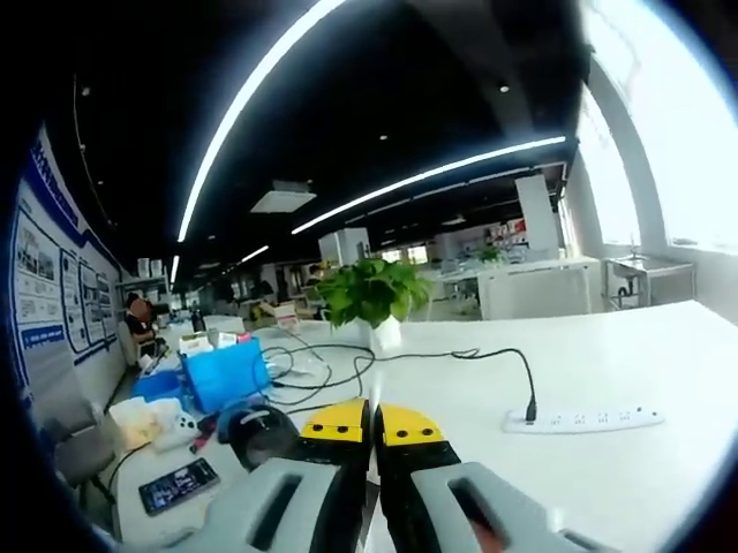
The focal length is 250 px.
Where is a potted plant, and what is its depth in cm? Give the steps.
Location: (375, 293)
Edge pixels: (336, 273), (405, 316)
Size in pixels = √((405 − 336)² + (316 − 273)²) = 81 px
Physical size ≈ 24.8 cm
Distance = focal length × physical size ÷ size in pixels = 250 × 24.8 ÷ 81 = 76.5 cm
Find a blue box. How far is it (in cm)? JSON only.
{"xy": [224, 375], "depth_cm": 47.0}
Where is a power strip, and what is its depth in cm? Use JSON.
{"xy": [555, 419], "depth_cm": 26.3}
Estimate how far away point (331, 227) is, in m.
5.243
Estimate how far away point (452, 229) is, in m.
5.138
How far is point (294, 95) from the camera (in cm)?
167.7
